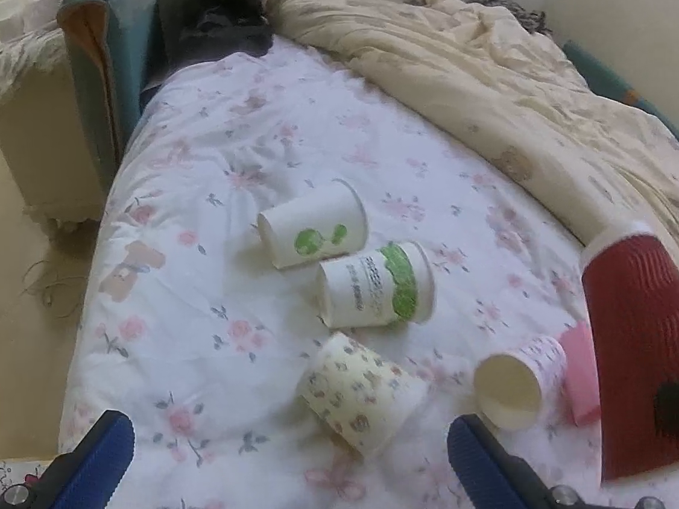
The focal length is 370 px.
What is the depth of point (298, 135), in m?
0.45
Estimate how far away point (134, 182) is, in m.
0.36
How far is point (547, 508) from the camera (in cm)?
5.9
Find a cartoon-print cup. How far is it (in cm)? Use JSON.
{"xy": [362, 394], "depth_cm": 21.8}
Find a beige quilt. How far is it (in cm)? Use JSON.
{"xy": [503, 103], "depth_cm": 46.9}
